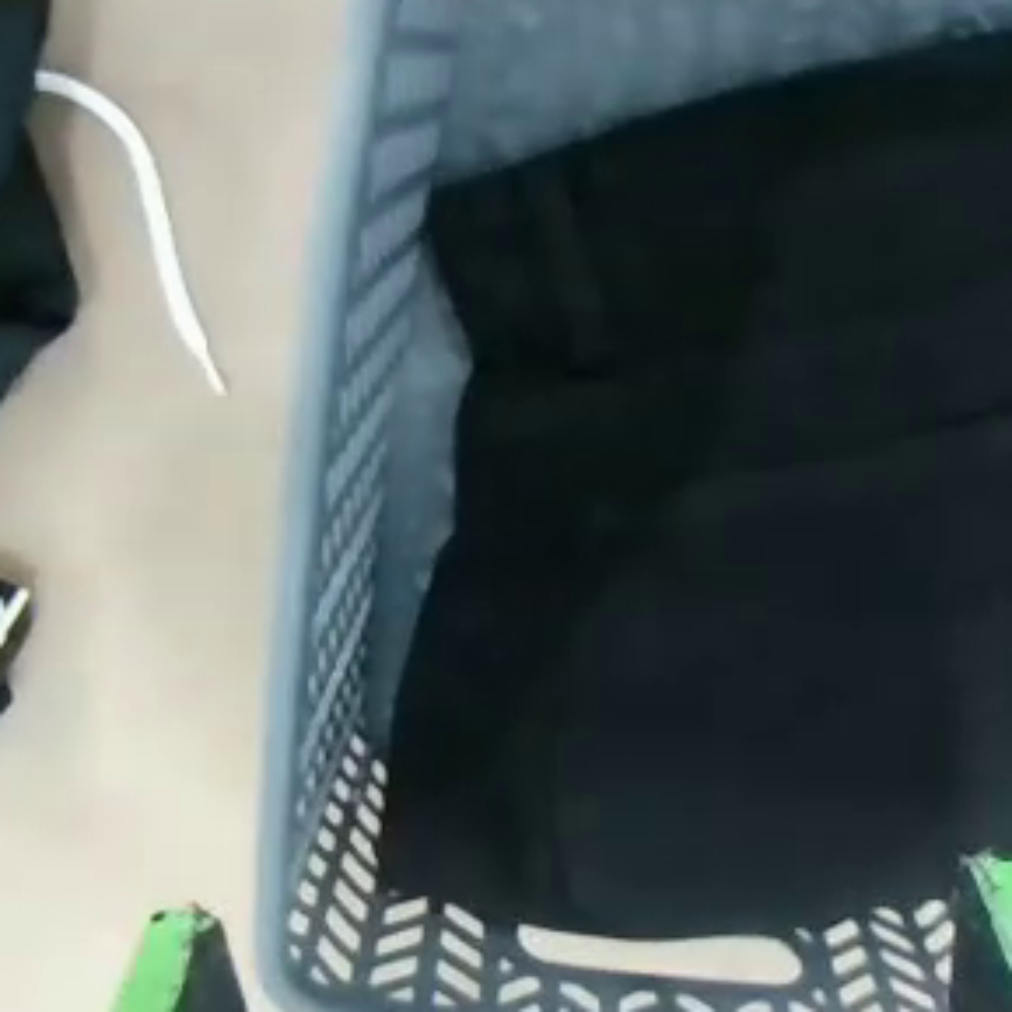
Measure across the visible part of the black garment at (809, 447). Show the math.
True span ≈ 21.5 cm
Edges: (806, 73), (813, 921)
Span in the image = sqrt((813 - 806)^2 + (921 - 73)^2) = 848 px
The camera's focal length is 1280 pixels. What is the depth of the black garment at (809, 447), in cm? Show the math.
Distance from the camera = focal length * true span / span in the image = 1280 * 21.5 / 848 = 32.5 cm
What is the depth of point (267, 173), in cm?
34.1
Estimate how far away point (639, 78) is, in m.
0.334
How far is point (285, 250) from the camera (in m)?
0.351
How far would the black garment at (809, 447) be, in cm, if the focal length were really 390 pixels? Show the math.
Distance from the camera = focal length * true span / span in the image = 390 * 21.5 / 848 = 9.9 cm
